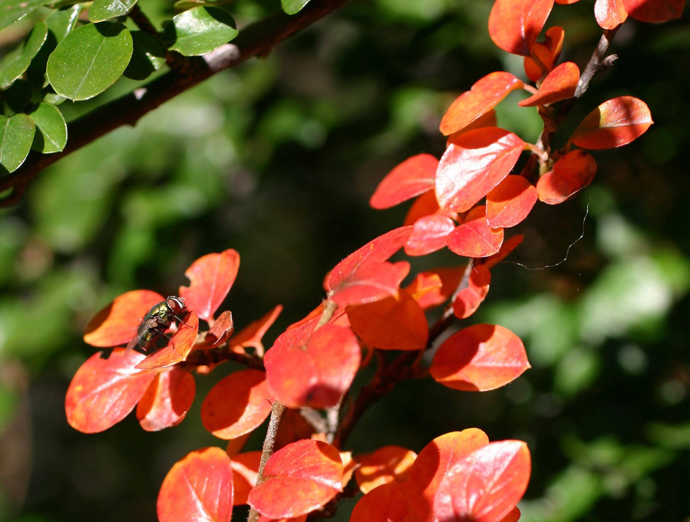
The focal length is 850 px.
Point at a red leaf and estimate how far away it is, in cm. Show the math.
Pixel: (315, 369)
Opposite edges: (275, 395), (356, 341)
Apparent size = √((356 - 275)² + (395 - 341)²) = 97 px
Physical size ≈ 1.3 cm
Depth = focal length · physical size / apparent size = 850 · 1.3 / 97 = 11.4 cm
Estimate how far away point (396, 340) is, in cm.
13.9
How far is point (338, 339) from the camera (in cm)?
11.3
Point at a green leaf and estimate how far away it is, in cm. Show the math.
Pixel: (90, 60)
Opposite edges: (53, 88), (128, 31)
Apparent size = √((128 - 53)² + (88 - 31)²) = 94 px
Physical size ≈ 1.6 cm
Depth = focal length · physical size / apparent size = 850 · 1.6 / 94 = 14.5 cm
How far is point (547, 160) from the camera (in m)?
0.14
